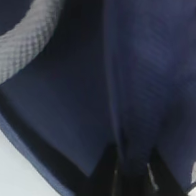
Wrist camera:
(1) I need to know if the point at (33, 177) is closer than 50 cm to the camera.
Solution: yes
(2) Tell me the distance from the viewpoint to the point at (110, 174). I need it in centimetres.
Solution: Depth: 9.6 cm.
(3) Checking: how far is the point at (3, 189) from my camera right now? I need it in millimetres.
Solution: Looks like 303 mm.
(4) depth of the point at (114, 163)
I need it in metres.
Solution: Close to 0.102 m.
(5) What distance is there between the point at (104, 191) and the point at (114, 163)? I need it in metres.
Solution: Close to 0.015 m.
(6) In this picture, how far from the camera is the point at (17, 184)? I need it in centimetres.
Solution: About 30.4 cm from the camera.
